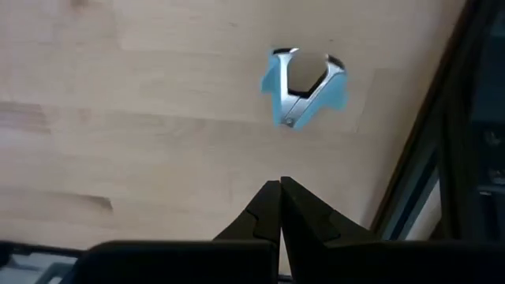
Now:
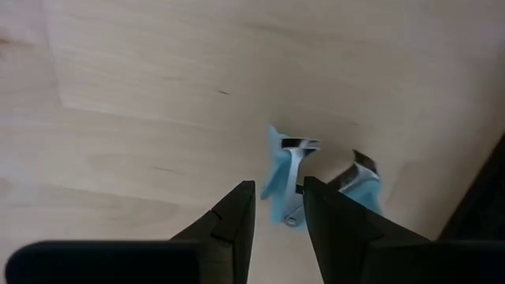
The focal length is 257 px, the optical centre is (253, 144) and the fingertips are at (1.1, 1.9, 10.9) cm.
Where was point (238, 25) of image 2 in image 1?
out of view
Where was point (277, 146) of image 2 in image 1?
[270, 55]
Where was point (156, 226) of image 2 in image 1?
[192, 140]
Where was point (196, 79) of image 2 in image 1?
[213, 16]
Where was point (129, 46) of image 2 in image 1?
out of view
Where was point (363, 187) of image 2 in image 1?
[333, 81]
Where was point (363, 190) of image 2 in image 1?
[333, 83]
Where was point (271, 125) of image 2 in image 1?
[269, 45]
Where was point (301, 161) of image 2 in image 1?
[287, 61]
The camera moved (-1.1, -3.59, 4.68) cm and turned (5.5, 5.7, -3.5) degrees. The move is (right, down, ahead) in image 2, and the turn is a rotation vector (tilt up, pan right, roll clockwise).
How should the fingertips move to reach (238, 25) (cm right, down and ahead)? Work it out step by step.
Match in image 1: out of view, so can't triangulate
Depth ≈ 10.2 cm
Right of the camera = (x − centre x) × depth ÷ focal length = (238 − 253) × 10.2 ÷ 257 = -0.6 cm
Down from the camera = (y − centre y) × depth ÷ focal length = (25 − 144) × 10.2 ÷ 257 = -4.7 cm
From the fingertips = (right, down, depth) − fingertips = (-0.6, -4.7, 10.2) − (1.1, 1.9, 10.9) = (-1.7, -6.6, -0.7) cm
Between the fingers? no
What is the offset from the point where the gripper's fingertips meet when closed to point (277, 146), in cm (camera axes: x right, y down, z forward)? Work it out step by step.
Match in image 1: (270, 55)
Lens distortion: small
Corrected for the turn = (270, 55) rotated by (-5.5, -5.7, 3.5) degrees = (249, 82)
Shift in y = 82 − 146 = -64 px
Pixels from centre = 82 − 144 = -62 px
Depth = (focal length × move down − pixels from centre × move ahead) ÷ shift = (257 × (-3.59) − (-62) × 4.68) ÷ (-64) = (-922.63 − (-290.16)) ÷ (-64) = -632.47 ÷ (-64) = 9.9 cm
Right of the camera = (x − centre x) × depth ÷ focal length = (277 − 253) × 9.9 ÷ 257 = 0.9 cm
Down from the camera = (y − centre y) × depth ÷ focal length = (146 − 144) × 9.9 ÷ 257 = 0.1 cm
From the fingertips = (right, down, depth) − fingertips = (0.9, 0.1, 9.9) − (1.1, 1.9, 10.9) = (-0.2, -1.8, -1.0) cm
Between the fingers? no
